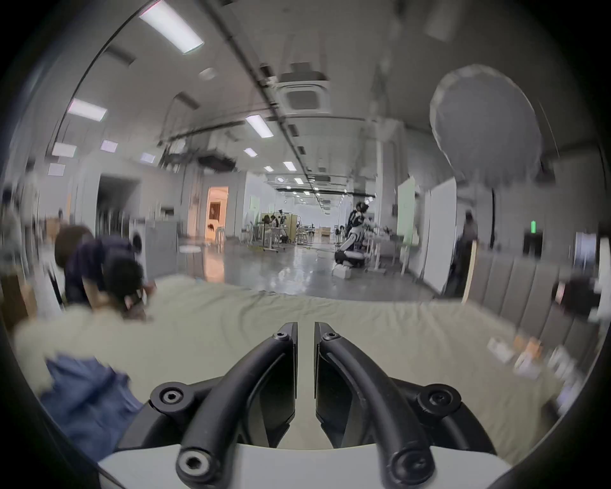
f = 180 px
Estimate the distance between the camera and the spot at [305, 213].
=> 7.29 m.
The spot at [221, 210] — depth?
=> 6.78 m.
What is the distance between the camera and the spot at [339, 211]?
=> 7.01 m.
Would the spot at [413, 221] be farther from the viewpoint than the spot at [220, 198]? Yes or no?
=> No.
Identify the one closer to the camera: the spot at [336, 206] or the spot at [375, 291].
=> The spot at [375, 291].
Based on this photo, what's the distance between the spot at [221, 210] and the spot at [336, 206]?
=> 4.67 m.
